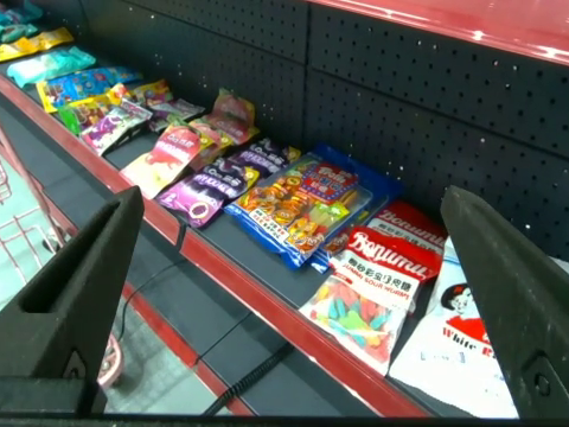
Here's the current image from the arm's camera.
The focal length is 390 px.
the red-and-white candy bag at (387, 267) distance from viewpoint - 0.521 m
far object the spot at pixel (168, 399) vs the spot at pixel (416, 250) - the spot at pixel (168, 399)
the spot at pixel (561, 197) z-depth - 0.528 m
